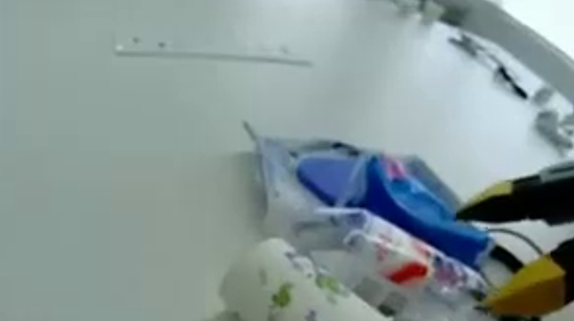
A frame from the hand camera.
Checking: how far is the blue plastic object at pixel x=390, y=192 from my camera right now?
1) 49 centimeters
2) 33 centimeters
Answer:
2
